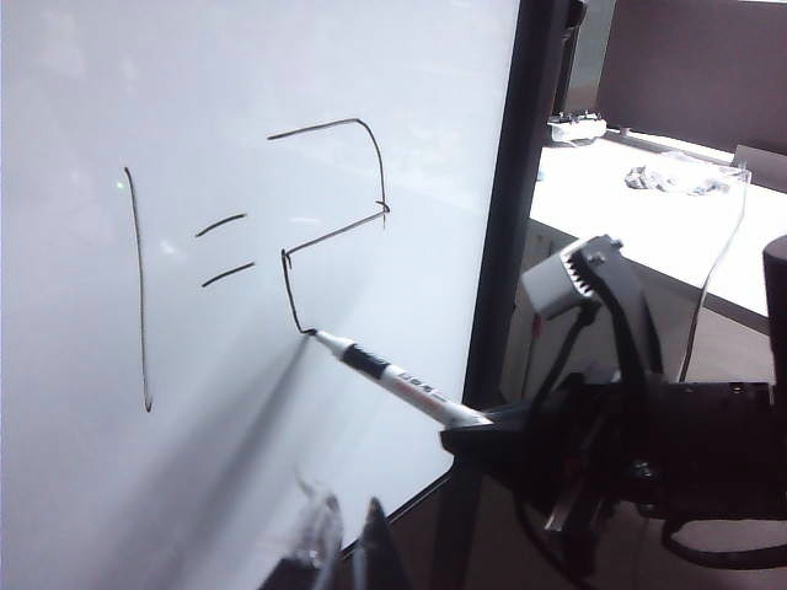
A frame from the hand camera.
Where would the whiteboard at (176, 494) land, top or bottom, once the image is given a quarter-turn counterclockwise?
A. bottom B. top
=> A.
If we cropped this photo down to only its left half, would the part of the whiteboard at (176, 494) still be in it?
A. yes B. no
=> A.
